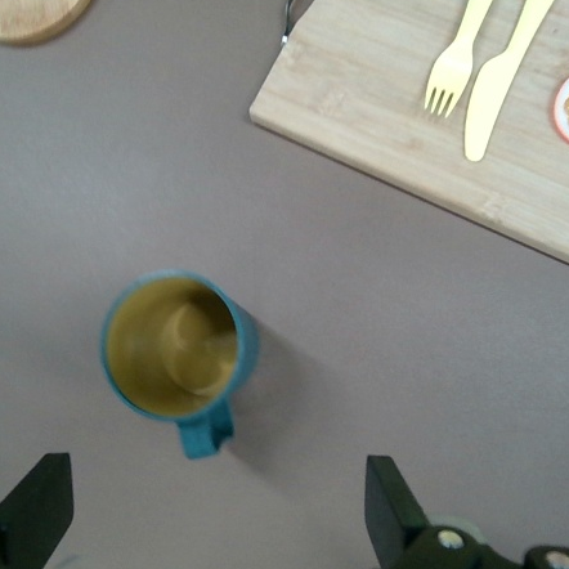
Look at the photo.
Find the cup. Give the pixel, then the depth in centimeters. column 173, row 346, 37.3 cm
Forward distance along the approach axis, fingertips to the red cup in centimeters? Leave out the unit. no red cup in this image
